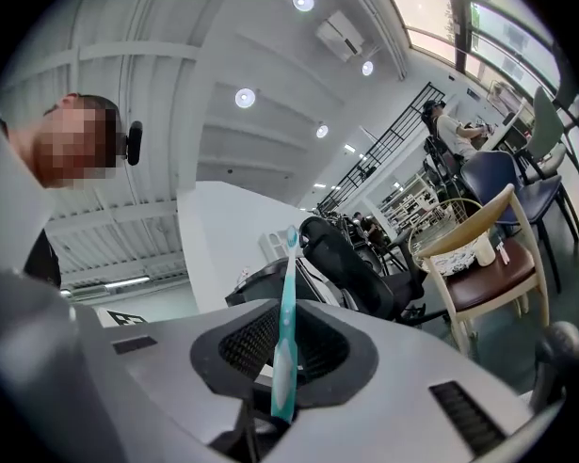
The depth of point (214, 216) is eight feet.
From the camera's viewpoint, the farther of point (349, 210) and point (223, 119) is point (349, 210).
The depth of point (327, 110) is fifteen feet.
